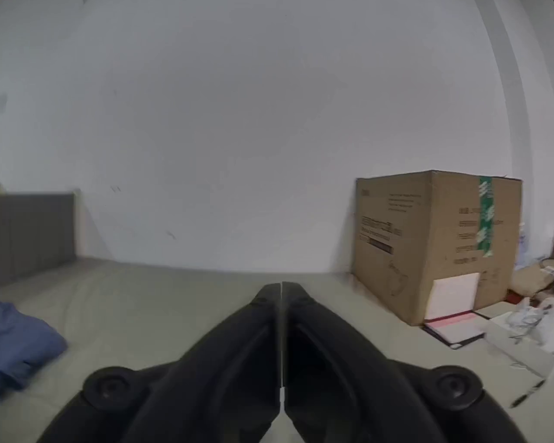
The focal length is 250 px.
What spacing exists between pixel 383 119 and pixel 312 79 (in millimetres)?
456

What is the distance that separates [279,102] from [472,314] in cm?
126.7

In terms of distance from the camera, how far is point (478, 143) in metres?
1.27

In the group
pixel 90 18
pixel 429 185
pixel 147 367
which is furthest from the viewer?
pixel 90 18

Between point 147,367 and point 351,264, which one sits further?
point 351,264

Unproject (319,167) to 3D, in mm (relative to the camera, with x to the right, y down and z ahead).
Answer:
(218, -271, 1209)

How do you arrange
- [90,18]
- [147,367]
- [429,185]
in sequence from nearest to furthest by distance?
1. [147,367]
2. [429,185]
3. [90,18]

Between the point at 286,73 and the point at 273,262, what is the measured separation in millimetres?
989

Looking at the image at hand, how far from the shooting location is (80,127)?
1054 mm

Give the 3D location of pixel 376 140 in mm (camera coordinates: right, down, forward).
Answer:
(545, -428, 1211)

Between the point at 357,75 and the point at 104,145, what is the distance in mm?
1468

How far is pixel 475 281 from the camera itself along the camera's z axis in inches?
26.58

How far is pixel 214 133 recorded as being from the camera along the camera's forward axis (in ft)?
3.73

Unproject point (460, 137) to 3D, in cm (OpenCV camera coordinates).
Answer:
(120.8, -50.7, 124.9)

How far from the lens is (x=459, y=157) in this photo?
1.27m

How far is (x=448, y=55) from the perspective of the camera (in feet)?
3.81

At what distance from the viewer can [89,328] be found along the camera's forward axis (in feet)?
1.73

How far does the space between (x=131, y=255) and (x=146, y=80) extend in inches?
37.43

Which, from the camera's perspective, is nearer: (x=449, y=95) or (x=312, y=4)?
(x=312, y=4)

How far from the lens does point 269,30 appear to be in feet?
3.55

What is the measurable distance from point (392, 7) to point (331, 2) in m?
0.46

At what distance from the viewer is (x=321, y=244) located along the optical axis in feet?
4.13

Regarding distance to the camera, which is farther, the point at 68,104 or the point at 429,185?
the point at 68,104
